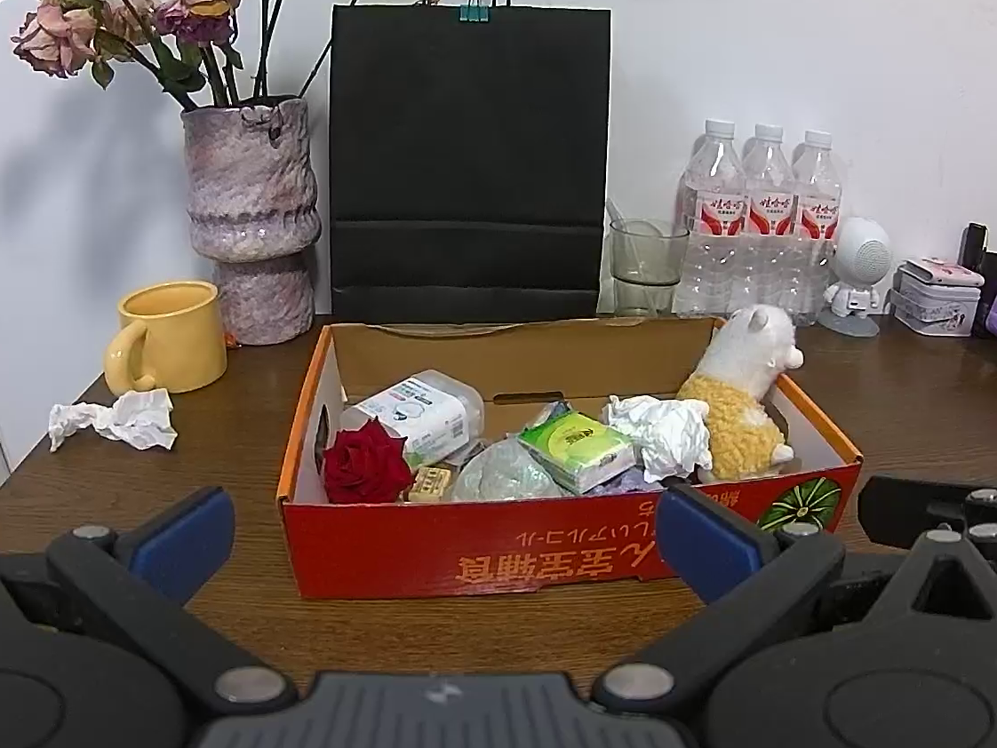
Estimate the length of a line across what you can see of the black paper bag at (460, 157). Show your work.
Actual size ≈ 25.6 cm
Opposite edges: (327, 153), (606, 162)
Size in pixels = sqrt((606 - 327)^2 + (162 - 153)^2) = 279 px
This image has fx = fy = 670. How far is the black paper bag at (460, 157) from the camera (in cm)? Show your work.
Distance from the camera = focal length * actual size / size in pixels = 670 * 25.6 / 279 = 61.5 cm
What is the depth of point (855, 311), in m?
0.71
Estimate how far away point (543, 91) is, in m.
0.57
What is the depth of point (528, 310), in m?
0.64
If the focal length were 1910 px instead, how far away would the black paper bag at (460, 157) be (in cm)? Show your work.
Distance from the camera = focal length * actual size / size in pixels = 1910 * 25.6 / 279 = 175.3 cm
